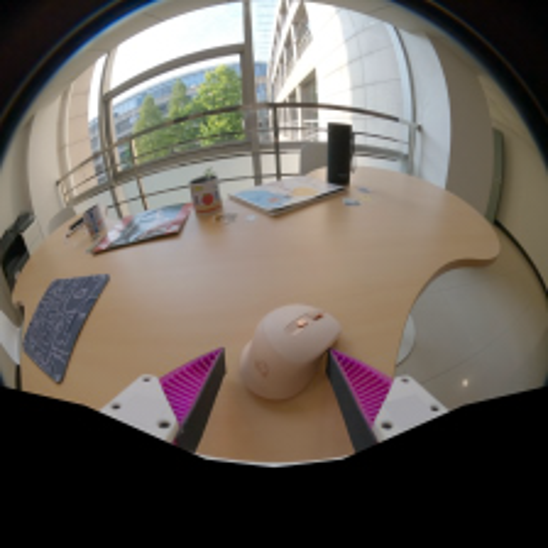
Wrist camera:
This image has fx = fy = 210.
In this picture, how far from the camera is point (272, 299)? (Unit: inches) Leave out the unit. 10.6
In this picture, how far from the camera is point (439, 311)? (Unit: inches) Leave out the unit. 48.3
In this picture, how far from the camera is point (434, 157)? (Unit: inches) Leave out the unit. 50.2
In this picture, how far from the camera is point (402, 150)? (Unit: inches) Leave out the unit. 63.5
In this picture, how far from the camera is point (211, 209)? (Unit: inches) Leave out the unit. 19.1
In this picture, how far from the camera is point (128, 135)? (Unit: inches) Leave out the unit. 52.9
